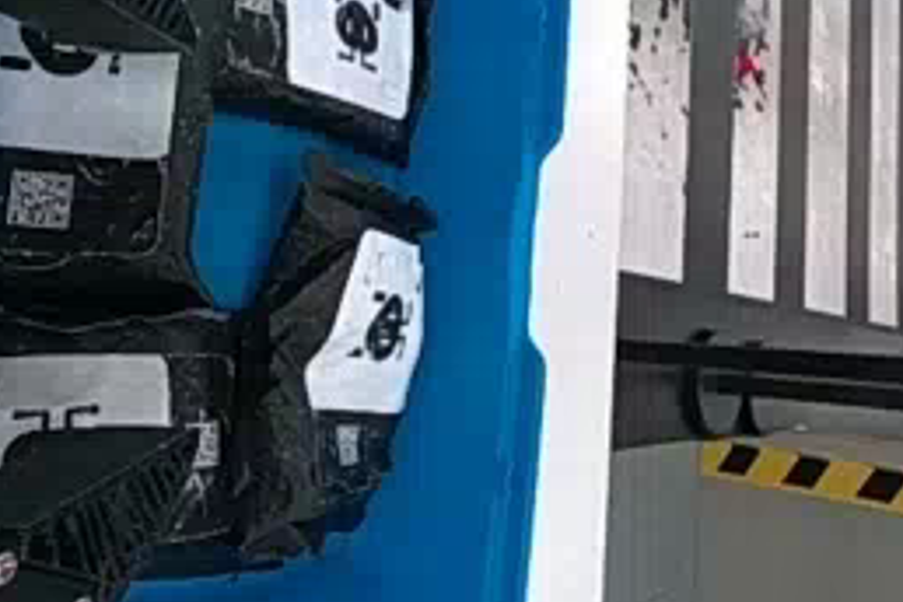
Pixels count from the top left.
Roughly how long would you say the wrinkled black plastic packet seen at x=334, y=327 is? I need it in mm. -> Roughly 133 mm.
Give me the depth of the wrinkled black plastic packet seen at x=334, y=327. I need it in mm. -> Roughly 259 mm.
